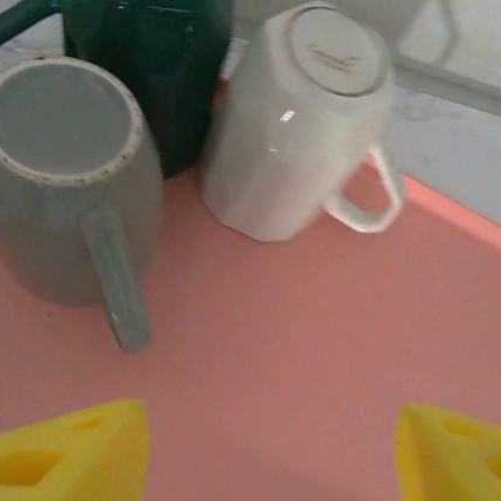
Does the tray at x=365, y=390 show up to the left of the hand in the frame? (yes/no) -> no
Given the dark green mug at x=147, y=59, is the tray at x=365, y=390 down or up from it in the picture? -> down
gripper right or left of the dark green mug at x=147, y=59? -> right
